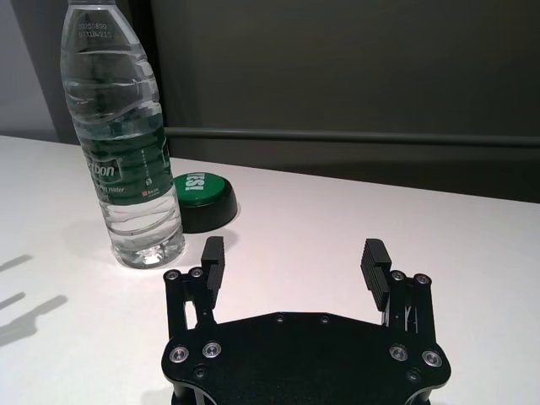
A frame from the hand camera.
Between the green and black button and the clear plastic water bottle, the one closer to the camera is the clear plastic water bottle.
